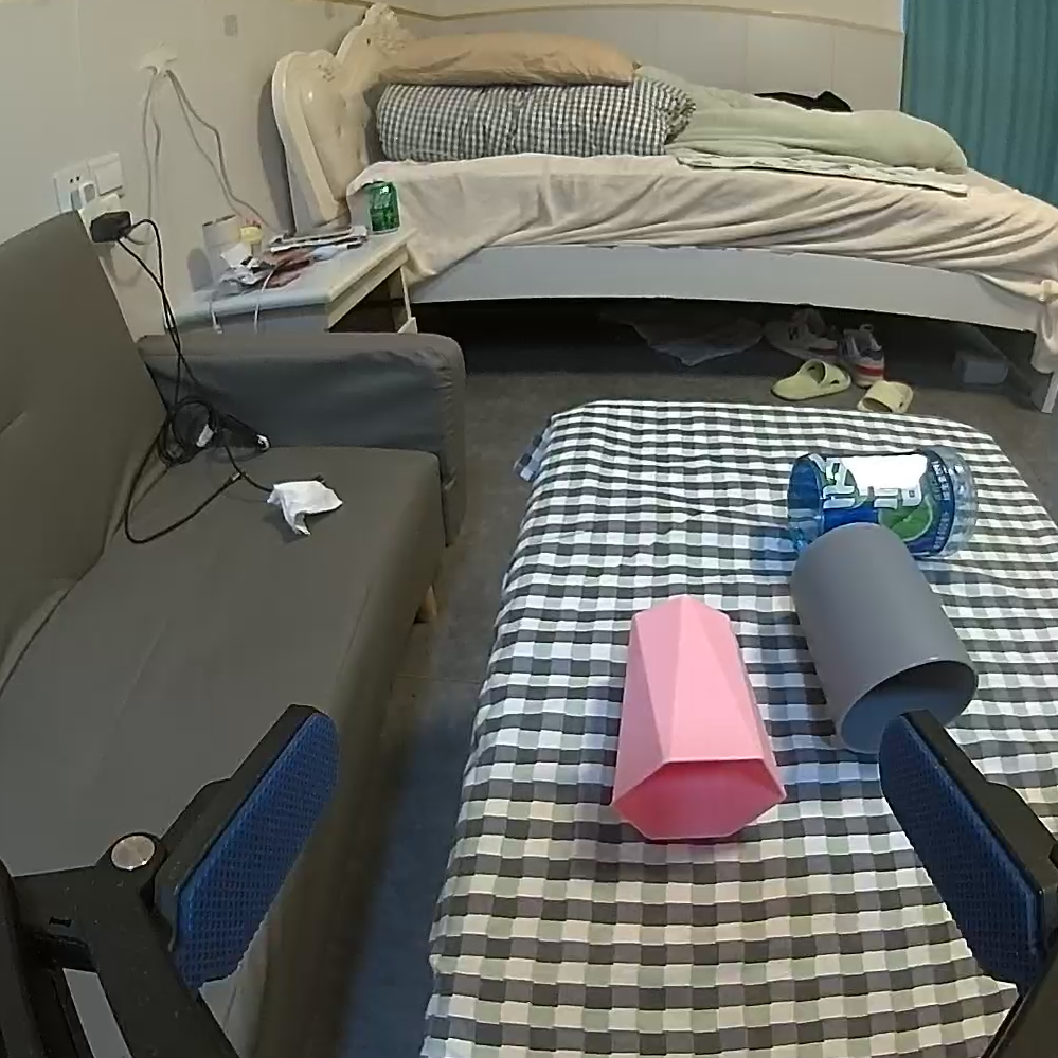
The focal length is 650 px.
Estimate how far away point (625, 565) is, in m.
0.401
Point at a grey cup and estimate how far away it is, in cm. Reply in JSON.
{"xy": [879, 640], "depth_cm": 27.0}
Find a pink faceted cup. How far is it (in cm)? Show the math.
Location: (688, 719)
Edge pixels: (617, 745), (754, 700)
Size in the image = sqrt((754 - 617)^2 + (745 - 700)^2) = 144 px
Physical size: about 5.8 cm
Depth = focal length * physical size / size in the image = 650 * 5.8 / 144 = 26.2 cm
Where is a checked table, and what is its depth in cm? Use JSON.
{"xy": [741, 968], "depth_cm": 21.3}
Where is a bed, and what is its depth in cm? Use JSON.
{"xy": [688, 227], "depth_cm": 146.1}
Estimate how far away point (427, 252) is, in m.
1.488
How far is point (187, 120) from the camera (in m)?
0.946
